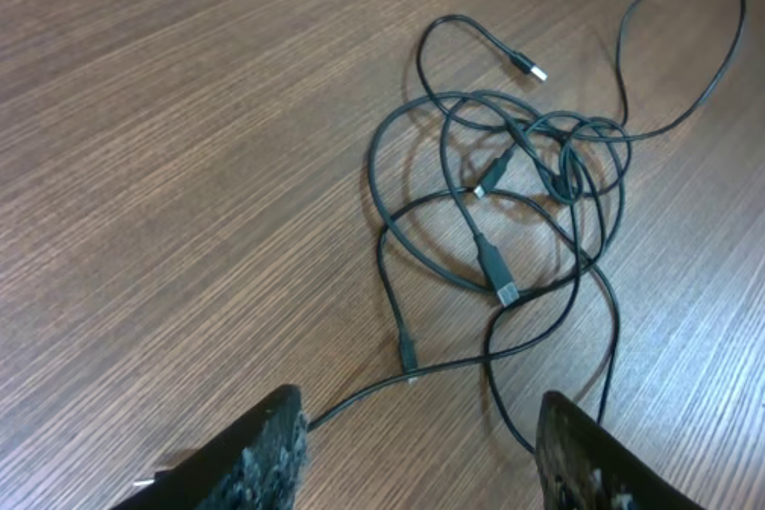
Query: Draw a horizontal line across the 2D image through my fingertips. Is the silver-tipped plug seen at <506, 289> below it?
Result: No.
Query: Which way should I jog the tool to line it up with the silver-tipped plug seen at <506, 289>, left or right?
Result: Right.
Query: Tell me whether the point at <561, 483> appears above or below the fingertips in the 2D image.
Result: Below.
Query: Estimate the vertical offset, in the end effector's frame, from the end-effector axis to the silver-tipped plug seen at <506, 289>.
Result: Down 9.2 centimetres.
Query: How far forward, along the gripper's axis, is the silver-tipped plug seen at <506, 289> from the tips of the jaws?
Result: 19.3 centimetres.
